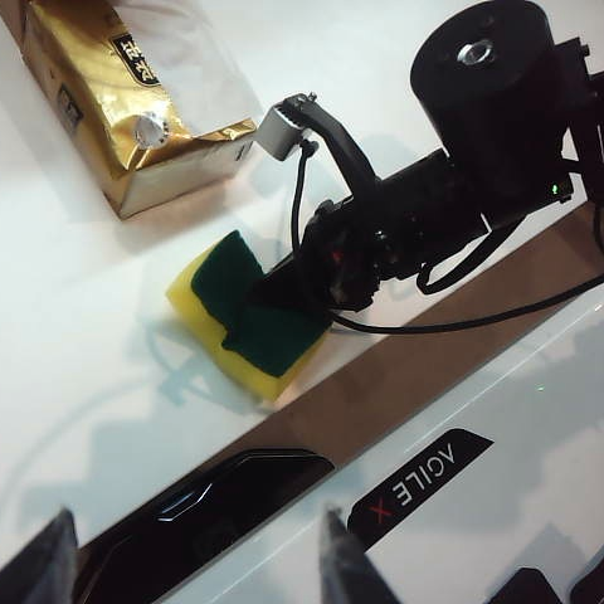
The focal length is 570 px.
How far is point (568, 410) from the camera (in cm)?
46.6
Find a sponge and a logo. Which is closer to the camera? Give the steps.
Sponge: at (256, 321), depth ≈ 36.7 cm
Logo: at (432, 472), depth ≈ 40.6 cm
Comparison: 36.7 < 40.6
Closer to the camera: sponge
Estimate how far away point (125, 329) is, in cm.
36.6
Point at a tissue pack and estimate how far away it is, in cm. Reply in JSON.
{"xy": [128, 115], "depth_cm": 34.8}
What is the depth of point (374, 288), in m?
0.334
